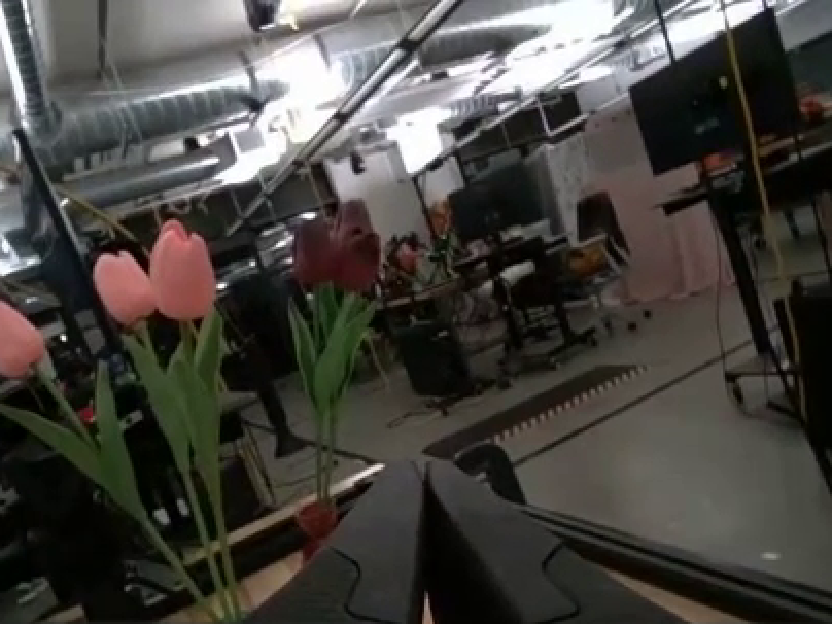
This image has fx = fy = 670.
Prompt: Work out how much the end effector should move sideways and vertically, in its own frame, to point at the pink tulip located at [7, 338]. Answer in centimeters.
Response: 22.5 cm to the left, then 6.4 cm down

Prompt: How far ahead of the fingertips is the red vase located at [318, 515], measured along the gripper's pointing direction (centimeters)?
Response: 36.7 cm

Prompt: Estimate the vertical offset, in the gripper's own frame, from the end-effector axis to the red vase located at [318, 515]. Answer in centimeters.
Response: 23.9 cm down

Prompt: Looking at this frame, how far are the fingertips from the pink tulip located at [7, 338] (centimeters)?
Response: 36.9 cm

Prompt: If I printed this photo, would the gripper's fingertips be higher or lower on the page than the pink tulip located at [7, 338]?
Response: lower

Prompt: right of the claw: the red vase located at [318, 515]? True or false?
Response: false

